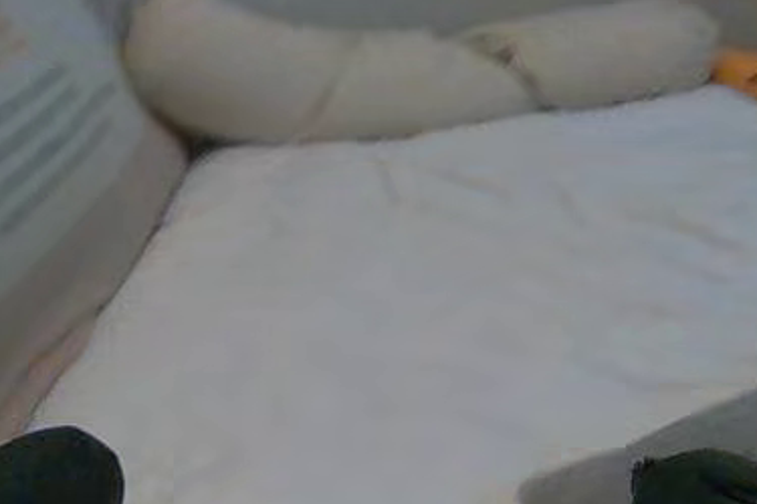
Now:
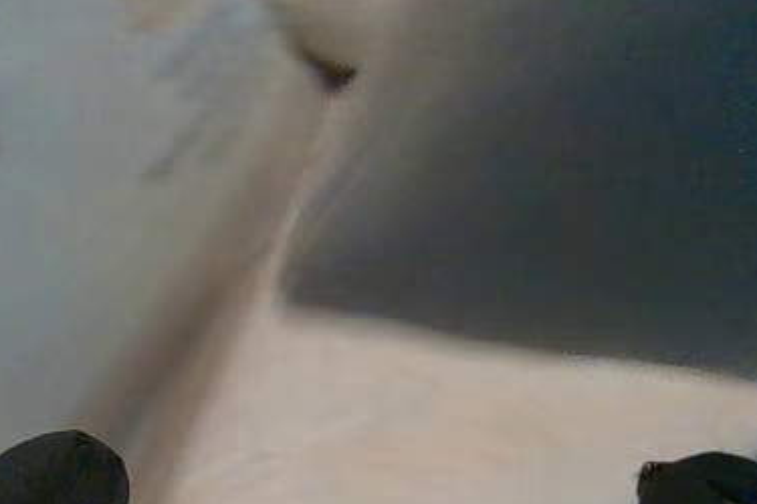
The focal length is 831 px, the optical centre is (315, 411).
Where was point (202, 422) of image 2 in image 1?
out of view
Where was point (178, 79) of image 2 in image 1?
out of view
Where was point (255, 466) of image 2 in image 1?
out of view
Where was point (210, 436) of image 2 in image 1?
out of view
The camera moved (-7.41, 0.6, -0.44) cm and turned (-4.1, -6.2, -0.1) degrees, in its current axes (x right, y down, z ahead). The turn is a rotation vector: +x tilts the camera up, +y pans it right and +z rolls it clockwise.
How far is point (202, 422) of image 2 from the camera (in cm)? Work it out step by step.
Same point in image 1: out of view, so can't triangulate
Estimated depth ~ 52.5 cm
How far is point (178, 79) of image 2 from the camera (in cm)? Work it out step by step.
Same point in image 1: out of view, so can't triangulate
Estimated depth ~ 59.5 cm
